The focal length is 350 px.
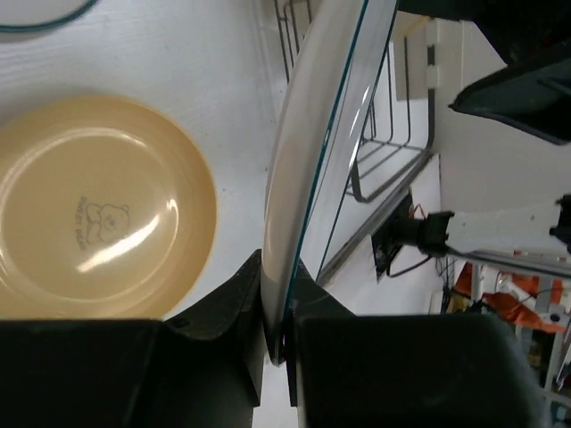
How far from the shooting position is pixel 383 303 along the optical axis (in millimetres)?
784

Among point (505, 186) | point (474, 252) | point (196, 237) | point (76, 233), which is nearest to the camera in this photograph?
point (76, 233)

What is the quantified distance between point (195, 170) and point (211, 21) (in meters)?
0.148

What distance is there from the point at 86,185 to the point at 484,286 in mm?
1791

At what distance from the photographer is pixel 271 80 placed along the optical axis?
41.4cm

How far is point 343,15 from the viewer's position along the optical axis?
0.075 metres

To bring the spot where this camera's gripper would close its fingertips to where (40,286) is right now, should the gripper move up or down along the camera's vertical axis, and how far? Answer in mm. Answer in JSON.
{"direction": "down", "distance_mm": 34}

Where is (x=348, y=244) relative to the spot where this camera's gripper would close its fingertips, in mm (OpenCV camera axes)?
(114, 30, 479)

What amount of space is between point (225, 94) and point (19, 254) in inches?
9.20

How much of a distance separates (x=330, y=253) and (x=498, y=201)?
57.6cm

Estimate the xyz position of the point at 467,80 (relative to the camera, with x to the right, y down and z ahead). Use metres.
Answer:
(0.408, -0.314, 0.784)

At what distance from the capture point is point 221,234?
0.392 metres

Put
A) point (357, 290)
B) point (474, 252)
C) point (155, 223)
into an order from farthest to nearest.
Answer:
1. point (474, 252)
2. point (357, 290)
3. point (155, 223)

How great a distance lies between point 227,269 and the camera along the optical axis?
40.7cm

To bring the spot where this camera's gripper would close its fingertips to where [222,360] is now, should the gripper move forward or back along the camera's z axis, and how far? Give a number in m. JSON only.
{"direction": "back", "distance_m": 0.098}

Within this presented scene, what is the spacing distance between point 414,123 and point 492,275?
3.832 ft

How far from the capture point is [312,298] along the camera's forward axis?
0.091 meters

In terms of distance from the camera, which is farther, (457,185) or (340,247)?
(457,185)

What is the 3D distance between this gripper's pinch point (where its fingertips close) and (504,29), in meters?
0.189

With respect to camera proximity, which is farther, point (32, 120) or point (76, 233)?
point (76, 233)

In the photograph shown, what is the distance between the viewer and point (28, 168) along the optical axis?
23.7 cm

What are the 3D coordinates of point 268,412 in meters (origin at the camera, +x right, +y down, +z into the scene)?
(-0.029, 0.281, 0.503)

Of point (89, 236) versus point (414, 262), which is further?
point (414, 262)

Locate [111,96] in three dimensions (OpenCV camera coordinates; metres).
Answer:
(-0.131, -0.091, 0.257)

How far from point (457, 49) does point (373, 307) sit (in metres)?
0.503

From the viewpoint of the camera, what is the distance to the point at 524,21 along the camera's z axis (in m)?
0.191

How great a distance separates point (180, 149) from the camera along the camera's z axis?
31.7 cm
